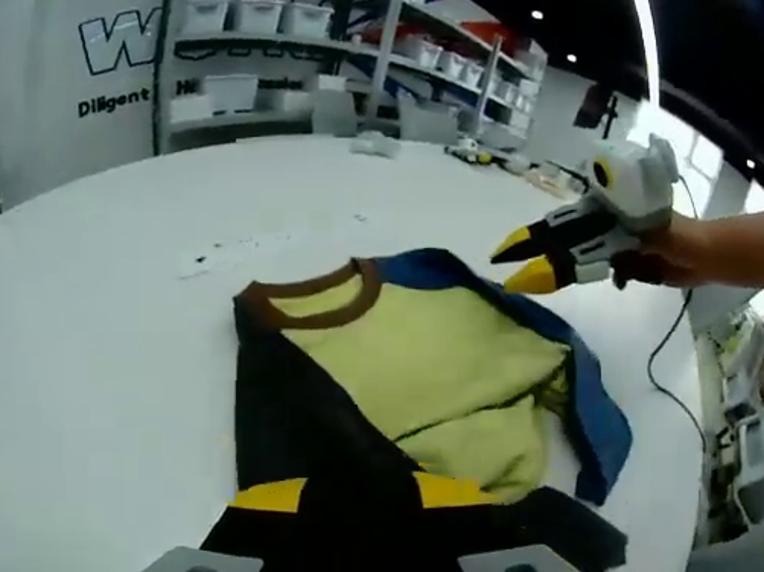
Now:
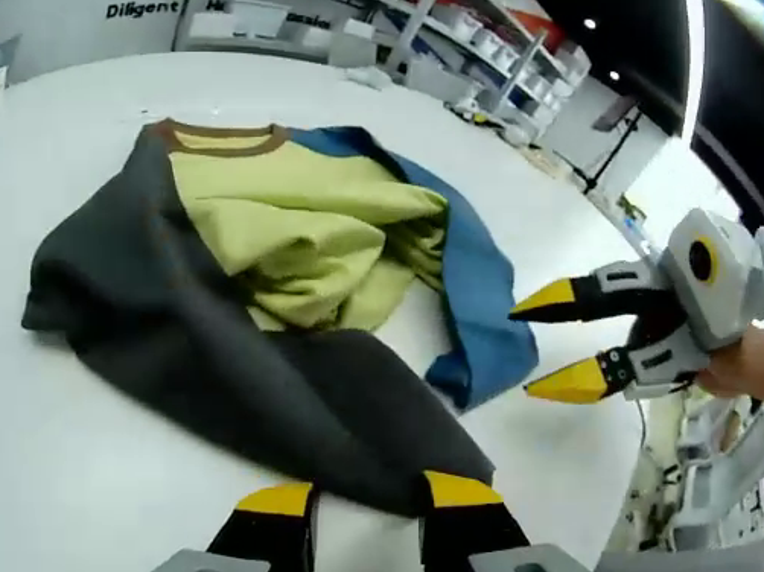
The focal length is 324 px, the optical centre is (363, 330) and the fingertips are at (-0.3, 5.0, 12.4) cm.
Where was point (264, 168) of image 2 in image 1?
[390, 337]
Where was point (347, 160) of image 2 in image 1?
[446, 294]
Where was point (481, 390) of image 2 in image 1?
[611, 486]
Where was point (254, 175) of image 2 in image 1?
[391, 351]
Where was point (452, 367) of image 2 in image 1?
[592, 480]
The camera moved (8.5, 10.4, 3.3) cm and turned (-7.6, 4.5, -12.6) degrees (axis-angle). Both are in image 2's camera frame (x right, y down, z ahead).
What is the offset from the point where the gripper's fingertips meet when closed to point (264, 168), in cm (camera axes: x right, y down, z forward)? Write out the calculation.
Same point in image 1: (390, 337)
Lens distortion: too large to triangulate
Depth: about 24.2 cm
Right of the camera: about -8.5 cm
Down from the camera: about -13.9 cm
From the fingertips = (right, down, depth) - fingertips = (-8.5, -13.9, 24.2) - (-0.3, 5.0, 12.4) = (-8.2, -18.9, 11.8) cm
Between the fingers? no
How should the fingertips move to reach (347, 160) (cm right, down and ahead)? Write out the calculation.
Same point in image 1: (446, 294)
Lens distortion: too large to triangulate
Depth: about 28.2 cm
Right of the camera: about -1.6 cm
Down from the camera: about -16.4 cm
From the fingertips = (right, down, depth) - fingertips = (-1.6, -16.4, 28.2) - (-0.3, 5.0, 12.4) = (-1.3, -21.4, 15.8) cm
Between the fingers? no
